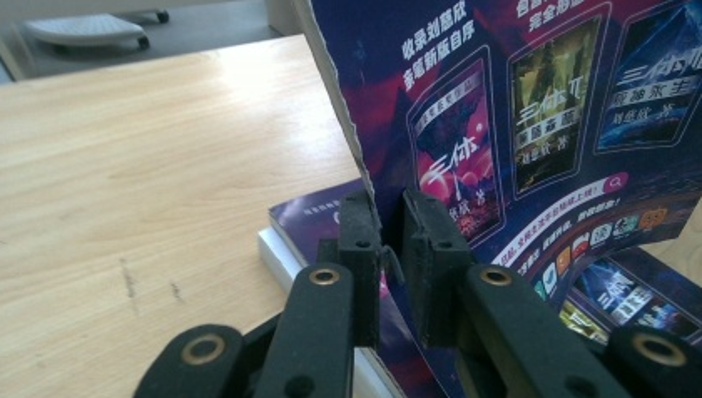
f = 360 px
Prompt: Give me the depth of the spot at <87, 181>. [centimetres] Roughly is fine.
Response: 26

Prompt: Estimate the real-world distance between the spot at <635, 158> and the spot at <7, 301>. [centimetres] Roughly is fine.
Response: 32

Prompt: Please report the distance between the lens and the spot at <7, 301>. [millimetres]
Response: 189

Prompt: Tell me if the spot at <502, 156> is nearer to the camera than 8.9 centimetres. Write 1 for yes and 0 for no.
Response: 0

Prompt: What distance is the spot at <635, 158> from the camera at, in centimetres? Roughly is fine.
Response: 17

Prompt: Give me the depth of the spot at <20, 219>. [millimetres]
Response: 227

